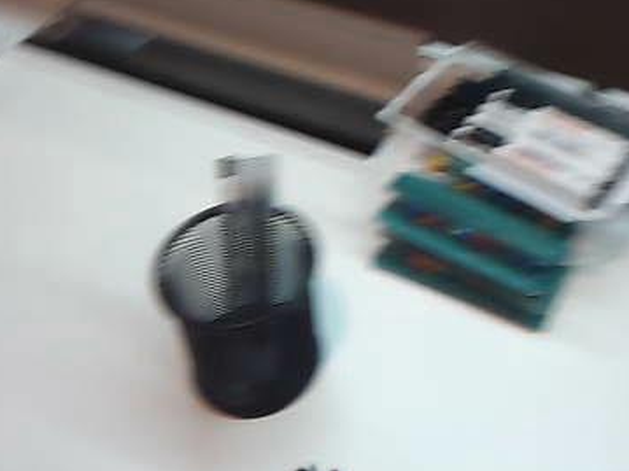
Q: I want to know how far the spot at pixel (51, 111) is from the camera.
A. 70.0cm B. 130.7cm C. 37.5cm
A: A
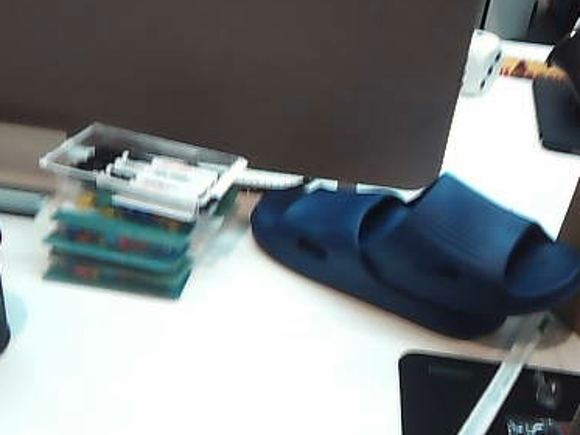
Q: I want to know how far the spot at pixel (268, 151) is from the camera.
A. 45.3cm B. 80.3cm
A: B
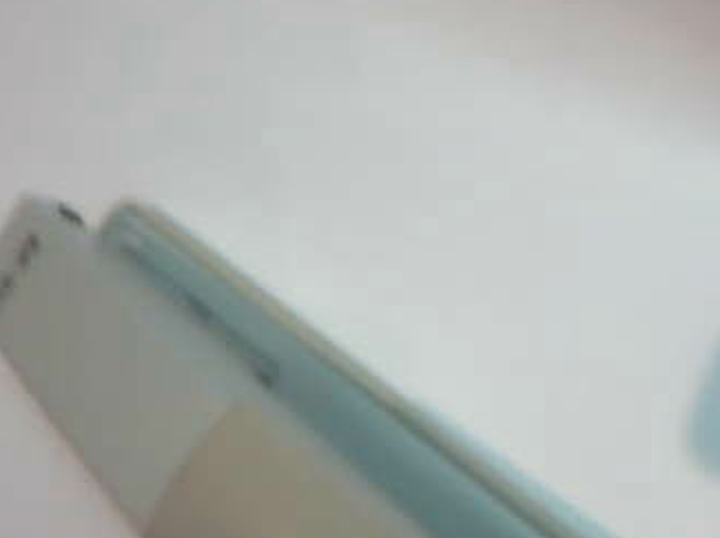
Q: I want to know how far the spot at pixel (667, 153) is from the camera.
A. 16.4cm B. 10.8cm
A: A
